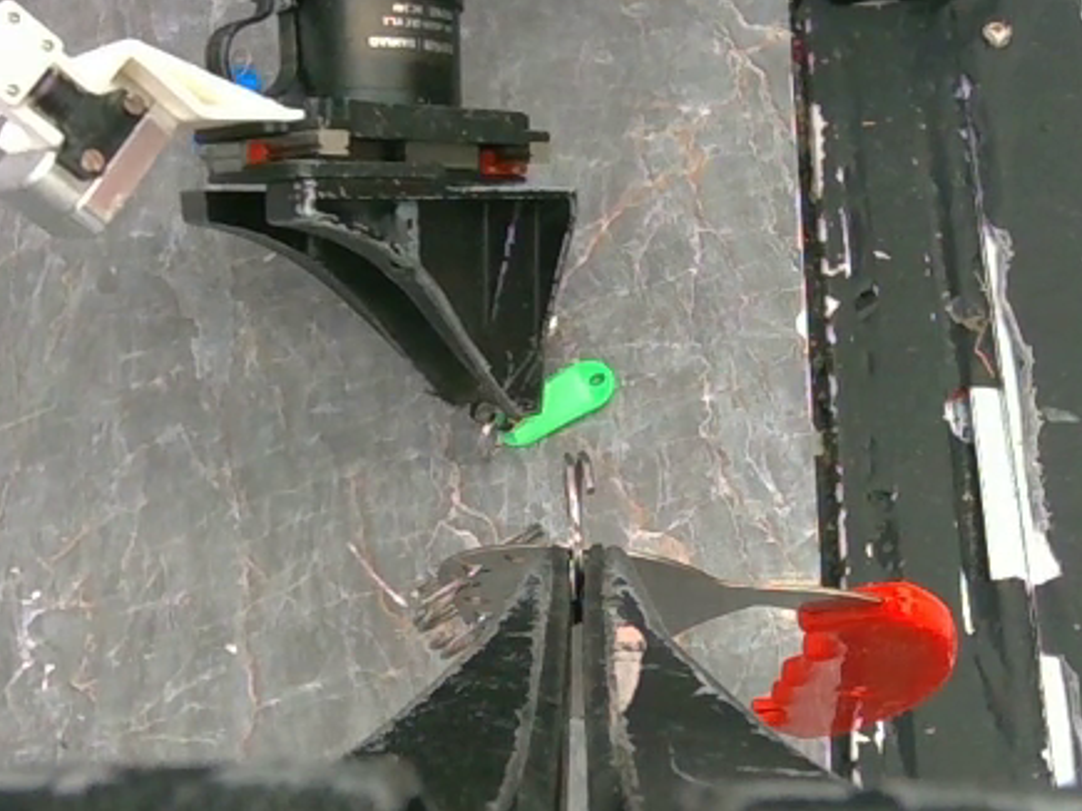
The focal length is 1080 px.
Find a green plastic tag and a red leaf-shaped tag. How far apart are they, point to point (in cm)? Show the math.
Green plastic tag: pixel (558, 396), depth ≈ 40.2 cm
Red leaf-shaped tag: pixel (866, 655), depth ≈ 18.6 cm
Offset in the image plane ≈ 8.0 cm
Depth offset = 40.2 − 18.6 = 21.6 cm
Total distance = √(offset in the image plane² + depth offset²) = √(8.0² + 21.6²) = 23.0 cm
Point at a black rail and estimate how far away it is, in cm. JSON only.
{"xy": [936, 332], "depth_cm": 39.0}
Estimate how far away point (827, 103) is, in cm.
43.9
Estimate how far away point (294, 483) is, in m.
0.413
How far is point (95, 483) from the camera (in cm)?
43.0
